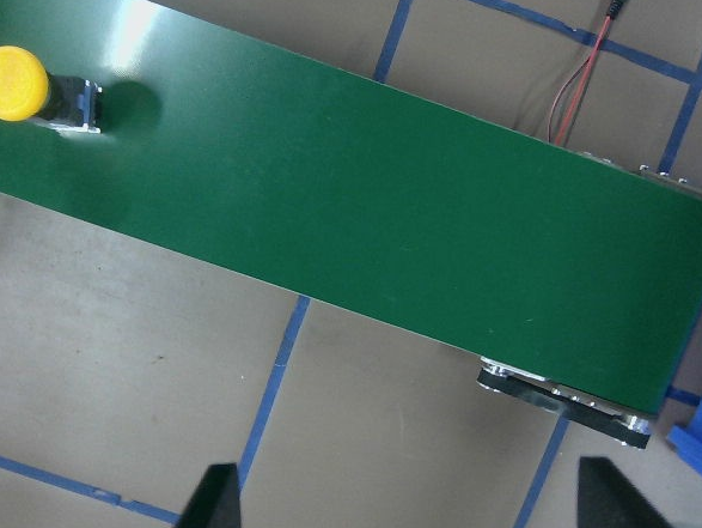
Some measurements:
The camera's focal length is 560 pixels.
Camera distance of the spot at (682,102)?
The spot at (682,102) sits about 42.9 centimeters away.
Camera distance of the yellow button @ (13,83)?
The yellow button @ (13,83) sits about 30.3 centimeters away.
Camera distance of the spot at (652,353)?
The spot at (652,353) sits about 37.8 centimeters away.
